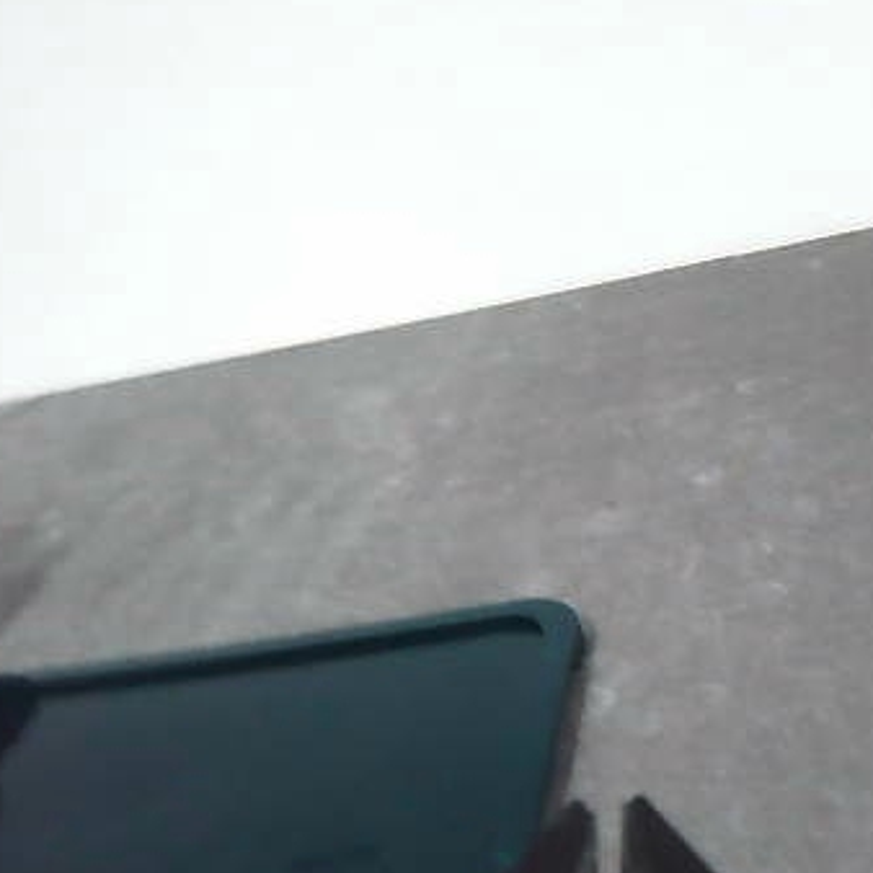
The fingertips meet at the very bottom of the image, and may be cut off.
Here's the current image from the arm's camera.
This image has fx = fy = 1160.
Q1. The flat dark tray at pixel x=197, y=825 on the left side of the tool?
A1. Yep

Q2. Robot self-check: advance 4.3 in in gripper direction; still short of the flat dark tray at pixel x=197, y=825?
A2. Yep

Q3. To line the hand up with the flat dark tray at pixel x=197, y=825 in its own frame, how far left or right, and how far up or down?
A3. Left: 4.8 in, then down: 5.1 in

